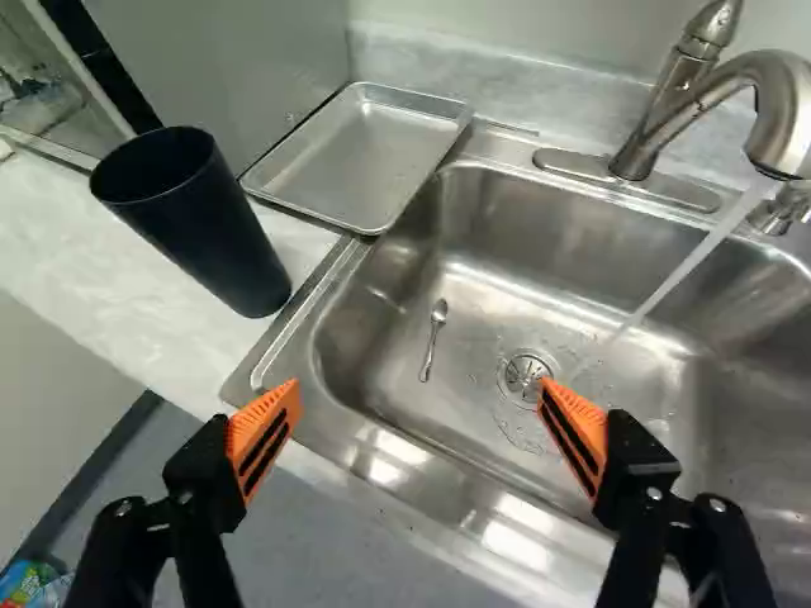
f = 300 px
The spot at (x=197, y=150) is 15 cm above the countertop.
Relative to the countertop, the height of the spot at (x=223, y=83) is 12 cm.
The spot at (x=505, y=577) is 0 cm above the countertop.
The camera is 30 cm above the countertop.
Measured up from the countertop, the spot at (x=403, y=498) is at 0 cm.
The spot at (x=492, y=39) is 9 cm above the countertop.
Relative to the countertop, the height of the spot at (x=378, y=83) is 2 cm.
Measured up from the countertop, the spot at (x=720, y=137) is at 5 cm.
